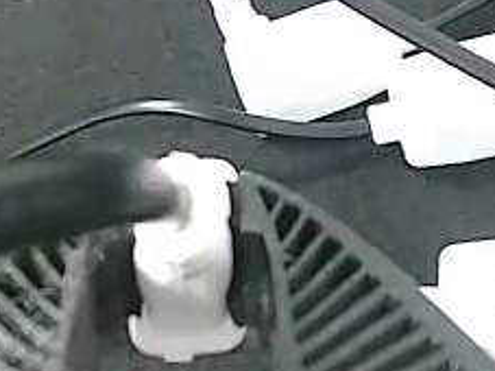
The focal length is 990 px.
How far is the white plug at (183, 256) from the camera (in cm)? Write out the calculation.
True span ≈ 1.2 cm
Edge pixels: (134, 256), (232, 256)
Span in pixels = 232 − 134 = 98 px
Distance from the camera = focal length × true span / span in pixels = 990 × 1.2 / 98 = 12.1 cm
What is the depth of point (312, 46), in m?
0.28
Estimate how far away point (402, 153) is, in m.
0.28
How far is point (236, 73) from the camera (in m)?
0.29
